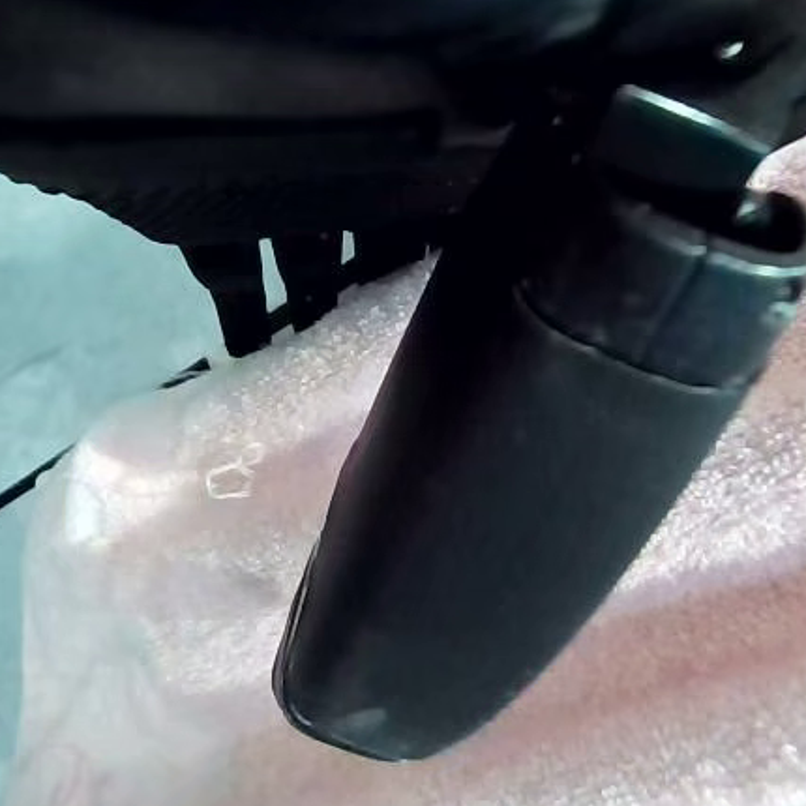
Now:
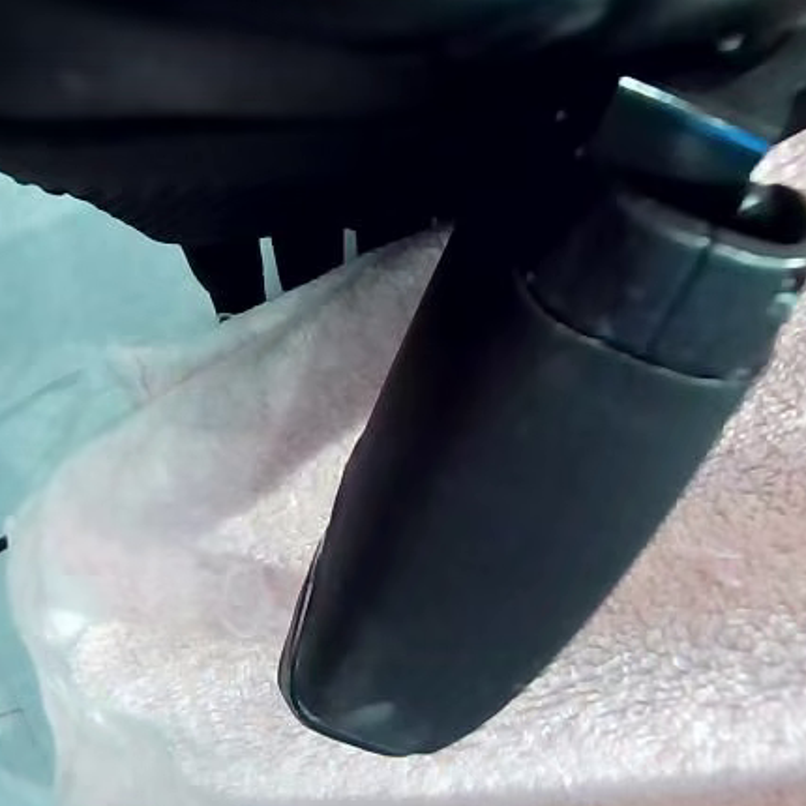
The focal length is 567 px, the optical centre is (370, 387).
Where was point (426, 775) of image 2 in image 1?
hidden
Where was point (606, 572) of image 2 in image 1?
on the gripper
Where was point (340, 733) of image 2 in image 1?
on the gripper
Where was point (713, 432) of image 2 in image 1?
on the gripper
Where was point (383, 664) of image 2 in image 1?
on the gripper
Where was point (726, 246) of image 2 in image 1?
on the gripper
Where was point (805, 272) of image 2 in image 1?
on the gripper
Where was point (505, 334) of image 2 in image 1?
on the gripper
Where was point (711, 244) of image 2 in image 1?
on the gripper
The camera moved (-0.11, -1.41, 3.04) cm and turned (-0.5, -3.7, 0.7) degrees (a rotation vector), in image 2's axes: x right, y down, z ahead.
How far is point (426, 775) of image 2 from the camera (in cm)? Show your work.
Same point in image 1: hidden, so can't triangulate
Depth by eye ≈ 12.7 cm
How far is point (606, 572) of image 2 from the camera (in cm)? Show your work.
Same point in image 1: it moves with the camera, so can't triangulate
Depth by eye ≈ 6.6 cm
